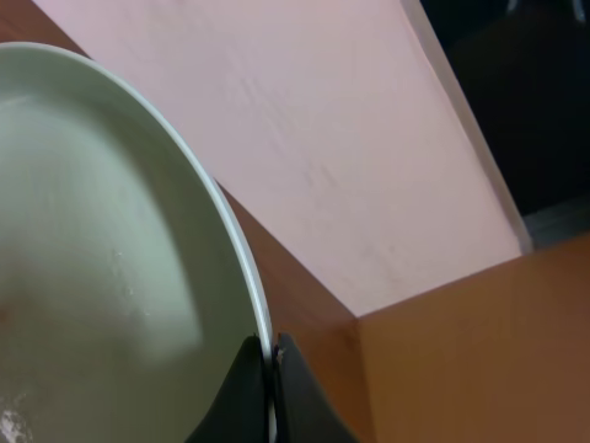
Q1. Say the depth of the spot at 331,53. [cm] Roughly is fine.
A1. around 53 cm

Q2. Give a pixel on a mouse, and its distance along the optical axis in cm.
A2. I can't answer that: there isn't a mouse in the photo.

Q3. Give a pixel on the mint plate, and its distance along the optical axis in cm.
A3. 54,247, 11 cm

